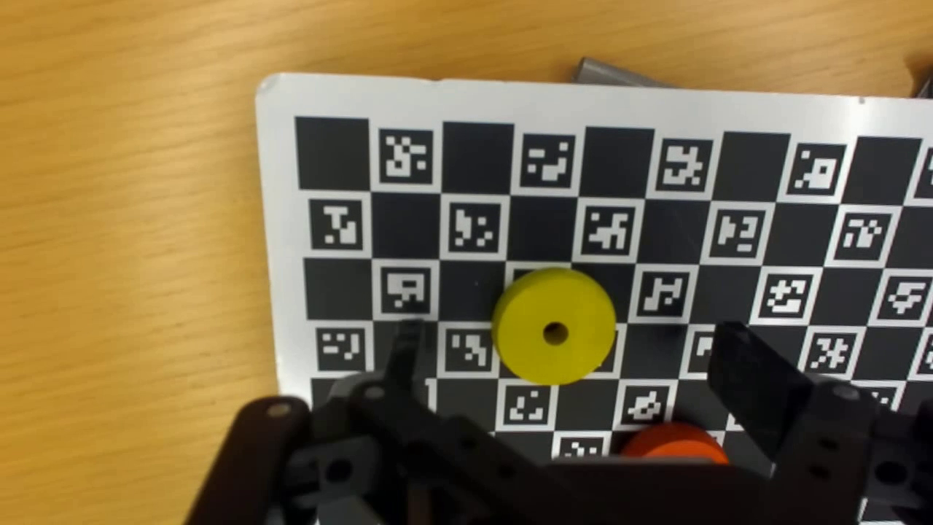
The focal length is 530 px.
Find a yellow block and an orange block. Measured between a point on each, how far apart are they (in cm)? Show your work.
Yellow block: at (532, 329), depth: about 15.7 cm
Orange block: at (674, 441), depth: about 17.2 cm
Offset across the image: about 6.1 cm
Depth offset = 17.2 - 15.7 = 1.5 cm
Straight-line distance = sqrt(offset across the image^2 + depth offset^2) = sqrt(6.1^2 + 1.5^2) = 6.3 cm
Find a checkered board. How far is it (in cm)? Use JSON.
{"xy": [408, 98], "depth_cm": 14.5}
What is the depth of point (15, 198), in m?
0.165
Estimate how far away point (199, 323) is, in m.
0.178
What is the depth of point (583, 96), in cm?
14.7
